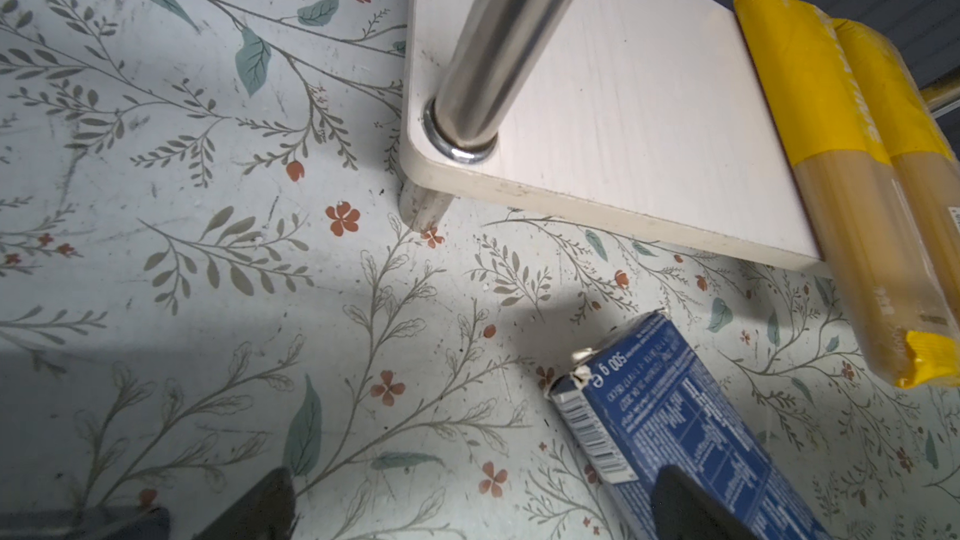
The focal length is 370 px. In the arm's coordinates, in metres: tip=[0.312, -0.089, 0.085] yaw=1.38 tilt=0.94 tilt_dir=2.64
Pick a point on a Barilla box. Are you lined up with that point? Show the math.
Barilla box: at (648, 415)
Spot straight below the gripper: (410, 470)
Offset right in the picture: about 0.090 m
Offset up in the picture: about 0.019 m
Picture right, in the arm's axes = (cos(yaw), sin(yaw)) = (cos(1.38), sin(1.38)) = (0.190, 0.982)
Picture up, in the arm's axes = (-sin(yaw), cos(yaw)) = (-0.982, 0.190)
Move = offset right * picture right + offset up * picture up = 0.090 * (0.190, 0.982) + 0.019 * (-0.982, 0.190) = (-0.002, 0.092) m
Goal = tip + move = (0.312, -0.089) + (-0.002, 0.092) = (0.310, 0.003) m
Length of the move = sqrt((-0.002)^2 + 0.092^2) = 0.092 m
Lined up (within 0.02 m)? 0.092 >= 0.02, so no
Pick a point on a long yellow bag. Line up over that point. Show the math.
Long yellow bag: at (873, 217)
Spot straight below the gripper: (410, 470)
Offset right in the picture: about 0.235 m
Offset up in the picture: about 0.118 m
Picture right, in the arm's axes = (cos(yaw), sin(yaw)) = (cos(1.38), sin(1.38)) = (0.190, 0.982)
Picture up, in the arm's axes = (-sin(yaw), cos(yaw)) = (-0.982, 0.190)
Move = offset right * picture right + offset up * picture up = 0.235 * (0.190, 0.982) + 0.118 * (-0.982, 0.190) = (-0.071, 0.253) m
Goal = tip + move = (0.312, -0.089) + (-0.071, 0.253) = (0.241, 0.164) m
Length of the move = sqrt((-0.071)^2 + 0.253^2) = 0.263 m
Lined up to begin with (within 0.02 m)? 0.263 >= 0.02, so no
